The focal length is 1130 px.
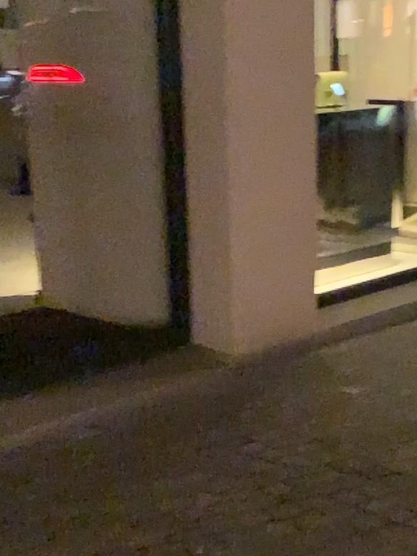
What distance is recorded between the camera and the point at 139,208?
4865 millimetres

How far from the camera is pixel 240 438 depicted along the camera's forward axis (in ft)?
13.1

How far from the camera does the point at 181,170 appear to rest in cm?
474

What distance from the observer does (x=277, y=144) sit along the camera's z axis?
4.75 meters

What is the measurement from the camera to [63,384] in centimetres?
430

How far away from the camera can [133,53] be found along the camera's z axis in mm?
4679

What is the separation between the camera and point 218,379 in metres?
4.56
